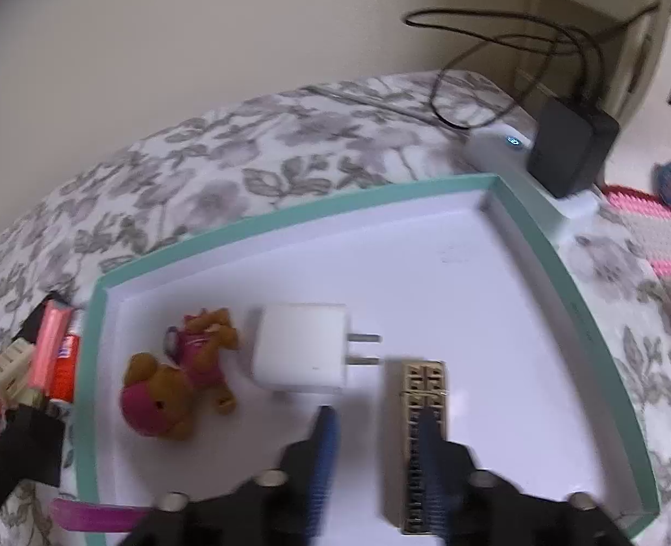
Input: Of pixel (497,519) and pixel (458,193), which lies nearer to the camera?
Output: pixel (497,519)
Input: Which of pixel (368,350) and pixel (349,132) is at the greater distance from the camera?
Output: pixel (349,132)
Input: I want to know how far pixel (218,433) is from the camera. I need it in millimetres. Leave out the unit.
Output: 155
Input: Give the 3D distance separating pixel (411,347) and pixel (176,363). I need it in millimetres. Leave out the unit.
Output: 124
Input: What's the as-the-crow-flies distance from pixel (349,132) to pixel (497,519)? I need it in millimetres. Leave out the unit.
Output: 316
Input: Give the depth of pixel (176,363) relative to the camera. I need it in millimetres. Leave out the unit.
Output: 155
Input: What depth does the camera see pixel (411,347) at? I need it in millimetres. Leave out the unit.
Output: 171
